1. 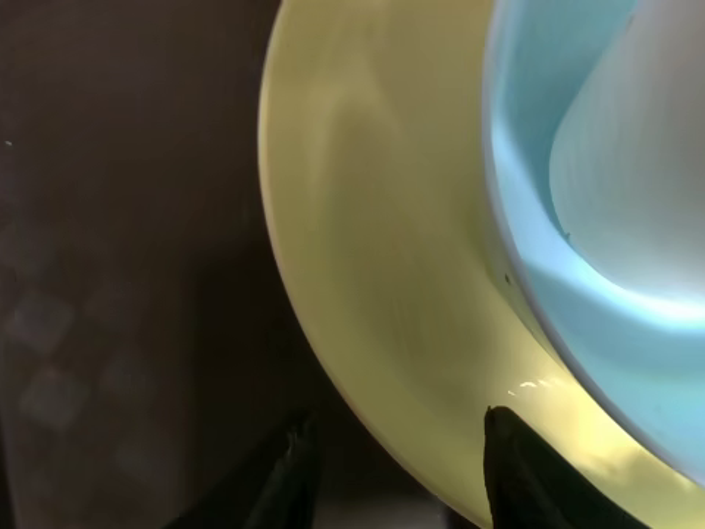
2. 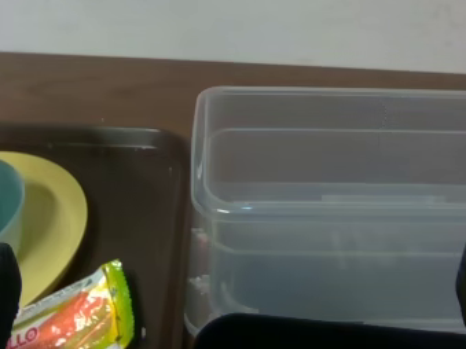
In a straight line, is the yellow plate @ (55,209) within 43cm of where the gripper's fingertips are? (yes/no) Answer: Yes
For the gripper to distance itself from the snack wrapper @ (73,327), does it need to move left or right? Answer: Right
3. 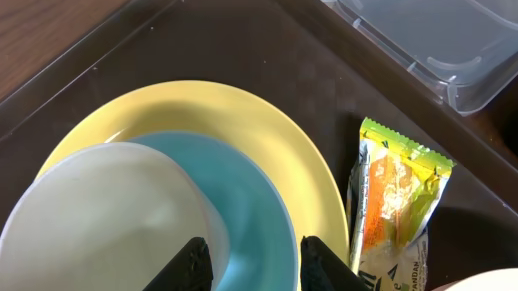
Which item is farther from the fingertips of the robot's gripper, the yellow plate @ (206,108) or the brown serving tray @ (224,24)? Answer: The brown serving tray
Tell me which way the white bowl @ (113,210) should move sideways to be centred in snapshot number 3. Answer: Right
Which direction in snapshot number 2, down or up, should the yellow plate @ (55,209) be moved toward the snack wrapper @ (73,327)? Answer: Down
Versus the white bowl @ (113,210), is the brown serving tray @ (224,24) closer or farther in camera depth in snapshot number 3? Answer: Farther
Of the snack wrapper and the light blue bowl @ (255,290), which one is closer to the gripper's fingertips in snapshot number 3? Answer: The light blue bowl
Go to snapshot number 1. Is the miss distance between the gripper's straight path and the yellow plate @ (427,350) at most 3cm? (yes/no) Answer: Yes
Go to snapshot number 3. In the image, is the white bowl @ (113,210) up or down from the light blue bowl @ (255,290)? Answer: Up
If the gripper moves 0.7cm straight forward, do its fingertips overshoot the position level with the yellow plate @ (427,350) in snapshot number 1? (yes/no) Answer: No
